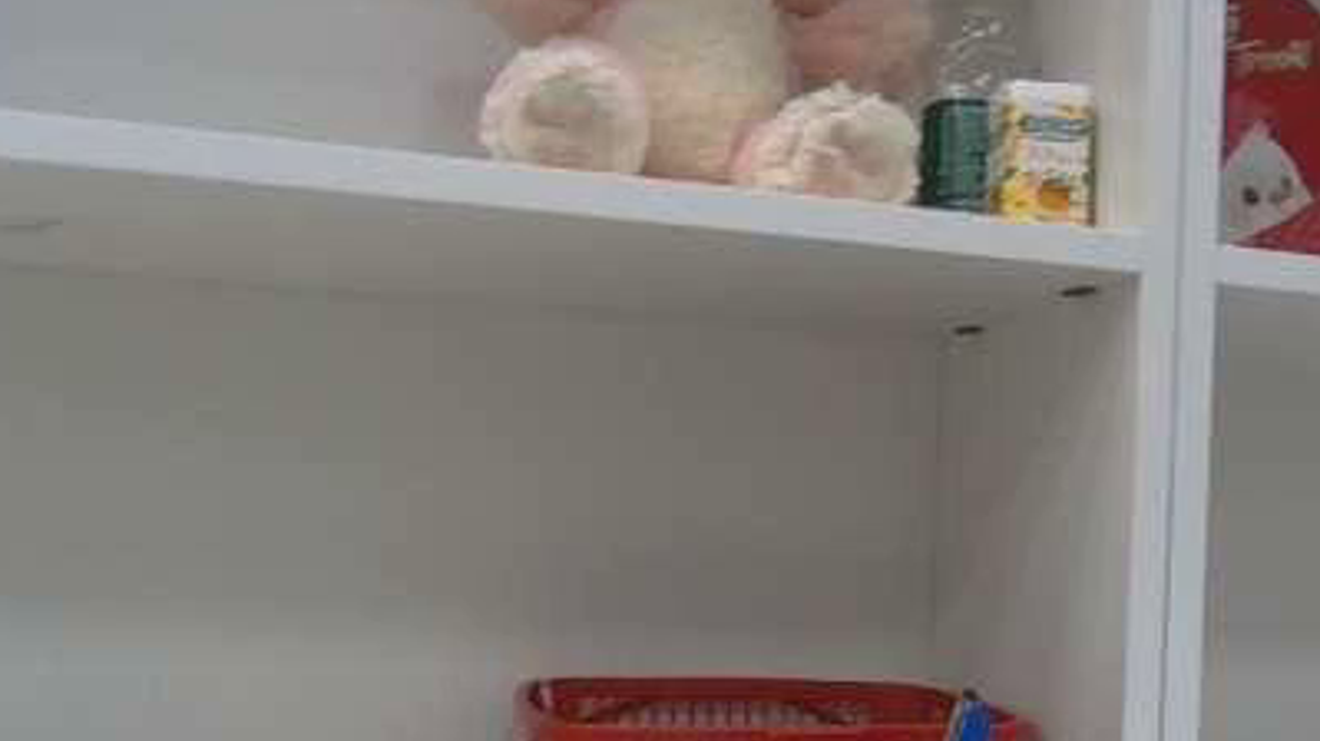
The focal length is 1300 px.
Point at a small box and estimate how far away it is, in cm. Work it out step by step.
Location: (1043, 143)
Edges: (990, 152), (1093, 152)
Apparent size = 1093 - 990 = 103 px
True size ~ 4.9 cm
Depth = focal length * true size / apparent size = 1300 * 4.9 / 103 = 61.8 cm
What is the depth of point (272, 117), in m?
0.708
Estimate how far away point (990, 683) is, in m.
0.714
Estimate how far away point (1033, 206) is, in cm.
61.4
